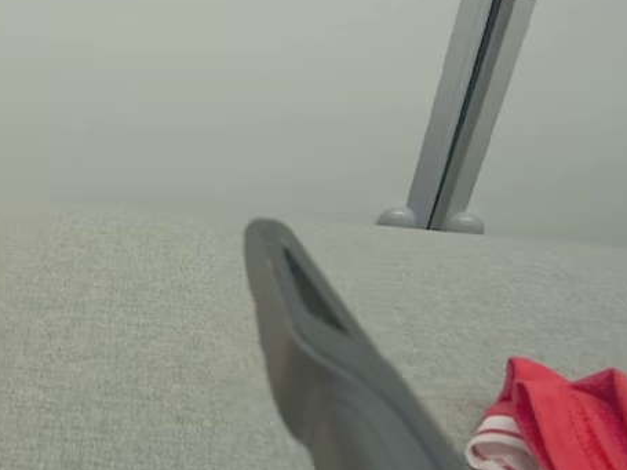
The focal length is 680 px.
Compute the depth of point (488, 152) in camera coordinates. Reply in plain English. Answer: From the lens, point (488, 152) is about 0.77 m away.
what is distance of point (470, 408) to the camera
Reply in plain English. Answer: The camera sees point (470, 408) at a depth of 0.30 m.
What margin of depth does point (0, 86) have over point (72, 244)? Reply in plain English. Answer: The front-to-back separation from point (72, 244) back to point (0, 86) is 0.27 m.
Point (276, 139) — depth? Reply in plain English. Answer: Point (276, 139) lies at roughly 0.72 m from the camera.
I need to know which of point (201, 342) and point (236, 177) is farther from the camera. Reply in plain English. Answer: When point (201, 342) and point (236, 177) are compared by camera distance, the farther is point (236, 177).
Find the distance between point (488, 152) and point (0, 86). Reply in plain English. Answer: Point (488, 152) and point (0, 86) sit about 0.52 m from each other.
